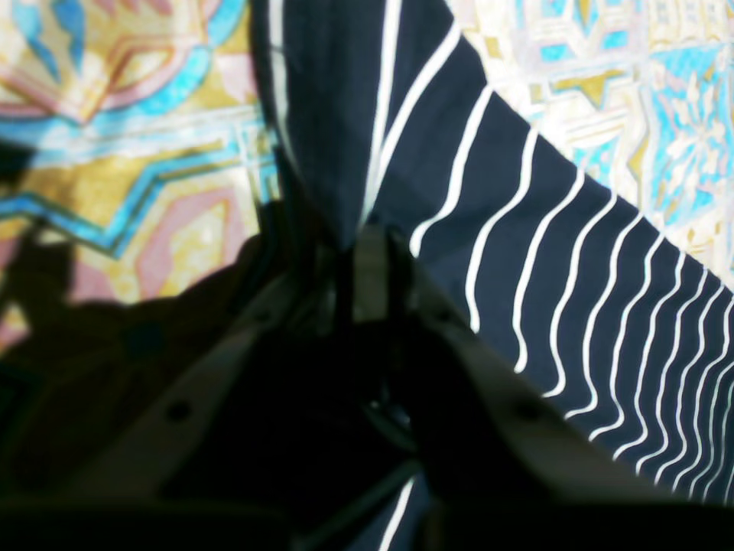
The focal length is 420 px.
The depth of point (550, 34) exceeds that of point (47, 141) by 2.9 inches.
The camera's distance to point (18, 119) comes out to 3.0 inches.
Relative to the camera, point (43, 415) sits at a depth of 3.3 inches.
From the camera's viewpoint, the farther of point (65, 156) and point (384, 237) is point (384, 237).
The camera sees point (440, 233) at a depth of 5.2 inches.
